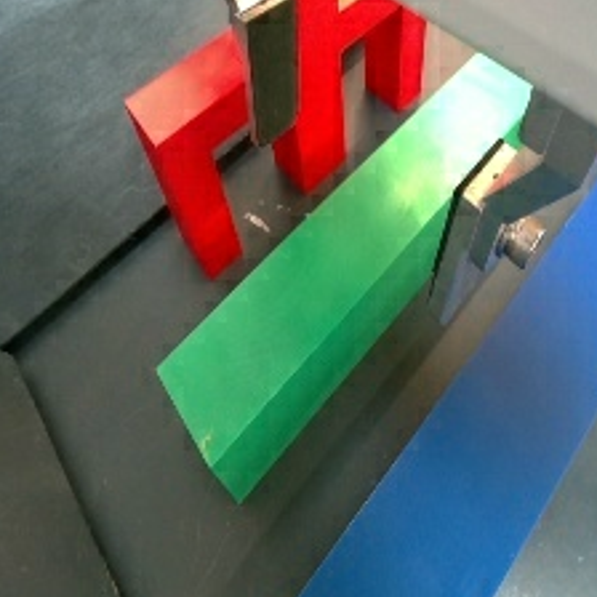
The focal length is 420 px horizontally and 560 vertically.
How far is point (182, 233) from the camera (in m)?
0.213
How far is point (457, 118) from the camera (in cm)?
19.4
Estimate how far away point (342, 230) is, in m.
0.171
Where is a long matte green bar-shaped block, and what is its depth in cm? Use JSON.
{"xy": [259, 369], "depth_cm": 14.7}
